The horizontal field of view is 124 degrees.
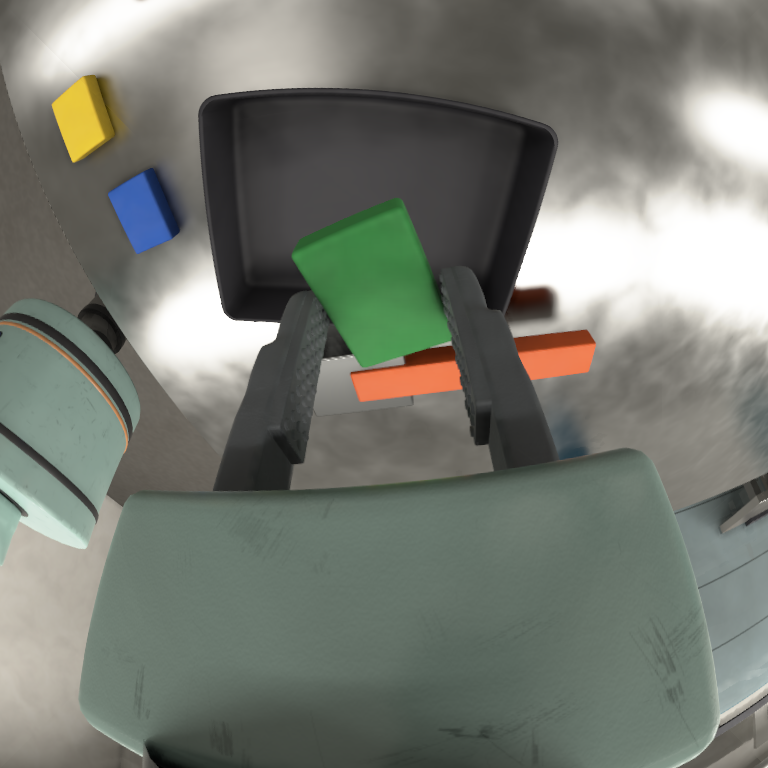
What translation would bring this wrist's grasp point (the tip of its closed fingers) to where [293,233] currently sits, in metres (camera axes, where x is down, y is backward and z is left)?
(-0.060, -0.086, 0.059)

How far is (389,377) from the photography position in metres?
0.25

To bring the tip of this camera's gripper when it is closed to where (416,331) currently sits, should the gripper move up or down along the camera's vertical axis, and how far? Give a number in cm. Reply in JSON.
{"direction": "down", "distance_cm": 2.0}

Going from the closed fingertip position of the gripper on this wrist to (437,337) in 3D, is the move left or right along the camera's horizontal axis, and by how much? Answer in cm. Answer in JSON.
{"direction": "right", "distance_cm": 2.0}

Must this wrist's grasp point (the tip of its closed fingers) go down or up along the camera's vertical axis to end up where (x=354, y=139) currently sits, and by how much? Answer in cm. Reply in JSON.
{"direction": "up", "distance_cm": 10.3}

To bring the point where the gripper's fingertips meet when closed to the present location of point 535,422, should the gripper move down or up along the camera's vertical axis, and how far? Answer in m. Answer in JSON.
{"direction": "down", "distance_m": 0.046}

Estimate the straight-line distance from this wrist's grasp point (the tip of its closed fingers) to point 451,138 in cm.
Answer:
11.9

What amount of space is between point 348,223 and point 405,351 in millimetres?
51

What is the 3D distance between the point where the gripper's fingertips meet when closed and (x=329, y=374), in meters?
0.13

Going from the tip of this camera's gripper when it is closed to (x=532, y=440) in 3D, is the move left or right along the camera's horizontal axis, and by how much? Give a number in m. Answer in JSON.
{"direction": "right", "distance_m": 0.028}

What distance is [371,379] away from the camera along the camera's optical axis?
0.814 feet

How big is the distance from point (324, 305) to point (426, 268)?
3.6 centimetres

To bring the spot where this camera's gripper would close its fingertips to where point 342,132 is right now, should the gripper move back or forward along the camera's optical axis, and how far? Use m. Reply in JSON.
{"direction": "forward", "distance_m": 0.039}

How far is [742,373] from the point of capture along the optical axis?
0.30 metres

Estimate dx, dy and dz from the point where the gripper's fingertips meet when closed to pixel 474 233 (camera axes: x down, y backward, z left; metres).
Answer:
(-0.060, -0.085, -0.060)

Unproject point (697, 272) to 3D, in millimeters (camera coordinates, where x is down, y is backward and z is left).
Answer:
(-100, -218, -280)

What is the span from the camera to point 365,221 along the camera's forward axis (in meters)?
0.10

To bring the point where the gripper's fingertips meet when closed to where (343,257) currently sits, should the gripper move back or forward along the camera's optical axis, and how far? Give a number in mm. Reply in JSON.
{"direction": "back", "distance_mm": 26}

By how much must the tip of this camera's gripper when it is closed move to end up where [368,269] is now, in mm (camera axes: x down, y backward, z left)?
(3, 23, 4)

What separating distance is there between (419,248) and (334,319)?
3.8 centimetres
